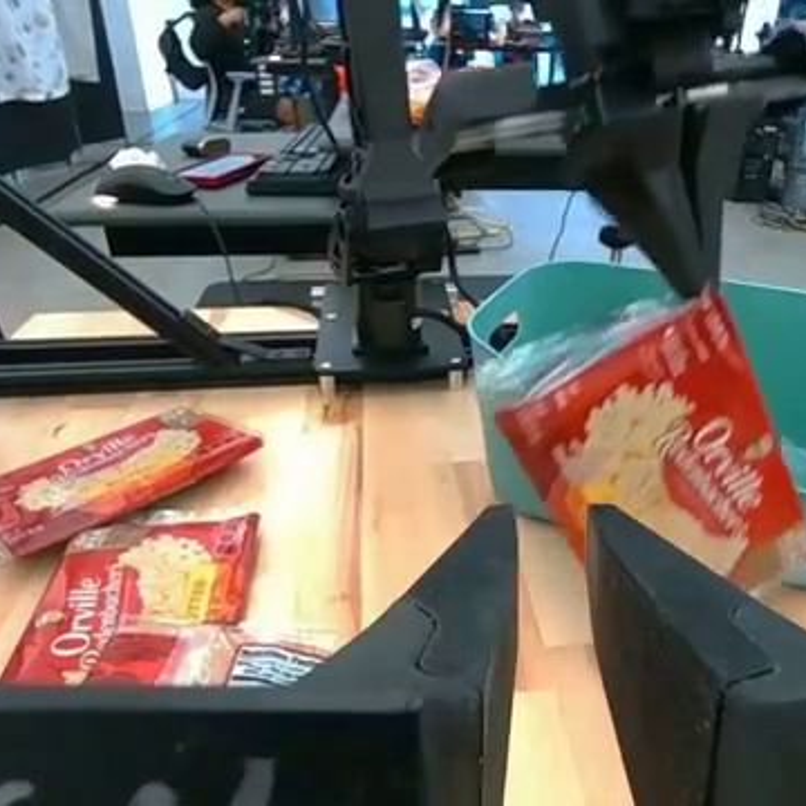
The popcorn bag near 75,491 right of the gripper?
No.

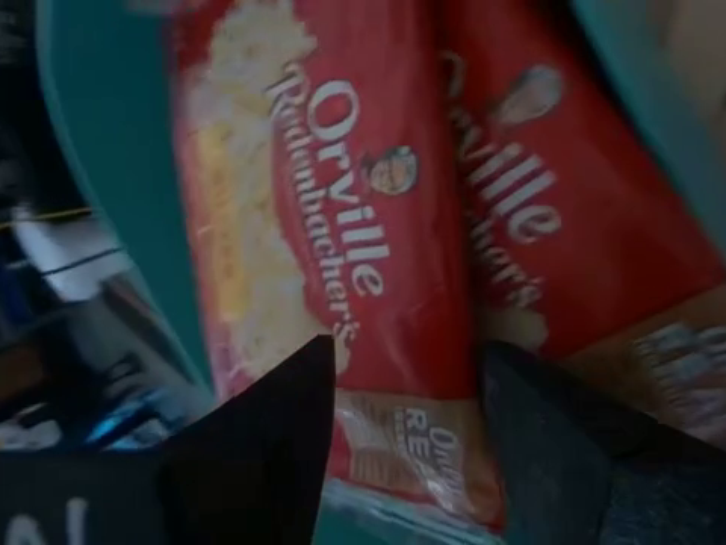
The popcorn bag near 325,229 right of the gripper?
No.

